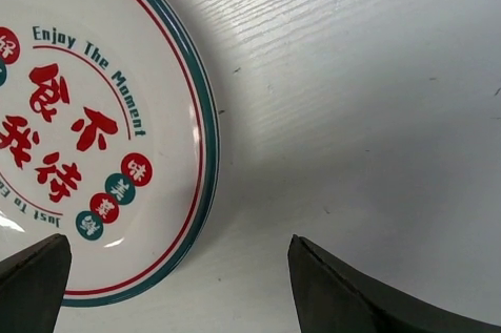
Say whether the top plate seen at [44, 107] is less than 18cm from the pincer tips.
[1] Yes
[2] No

1

